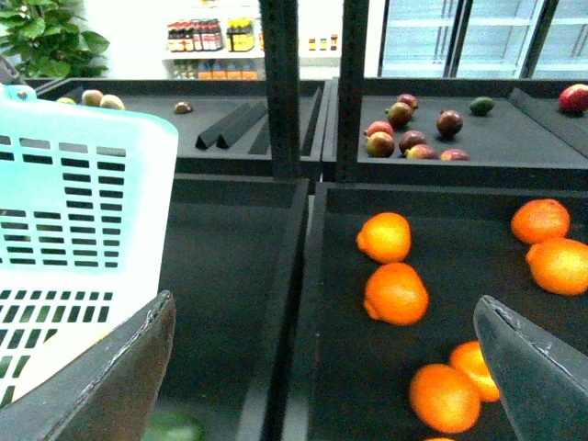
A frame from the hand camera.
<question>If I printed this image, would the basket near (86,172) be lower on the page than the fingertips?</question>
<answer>no</answer>
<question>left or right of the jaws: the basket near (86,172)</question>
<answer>left</answer>
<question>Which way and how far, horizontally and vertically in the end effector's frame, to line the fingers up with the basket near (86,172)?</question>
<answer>left 202 mm; down 58 mm</answer>
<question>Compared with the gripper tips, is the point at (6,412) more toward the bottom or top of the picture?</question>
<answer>bottom</answer>
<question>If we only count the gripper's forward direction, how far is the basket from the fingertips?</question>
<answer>242 mm</answer>
